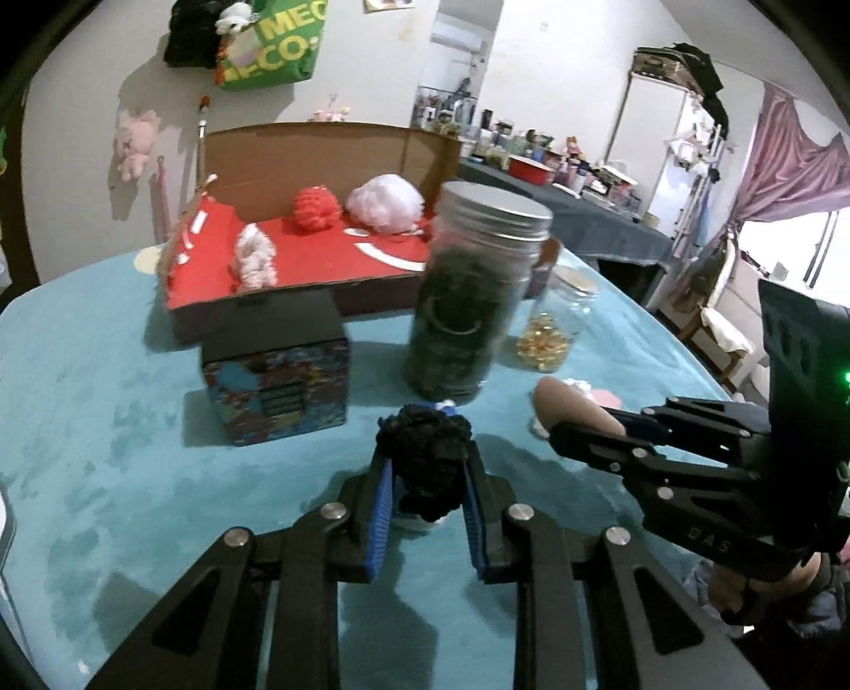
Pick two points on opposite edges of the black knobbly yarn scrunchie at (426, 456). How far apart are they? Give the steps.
True size ≈ 3.9 cm
Edge pixels: (409, 513), (432, 408)
Apparent size = √((432 - 409)² + (513 - 408)²) = 107 px
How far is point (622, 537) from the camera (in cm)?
6.1
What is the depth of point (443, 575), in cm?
12.7
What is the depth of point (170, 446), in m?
0.138
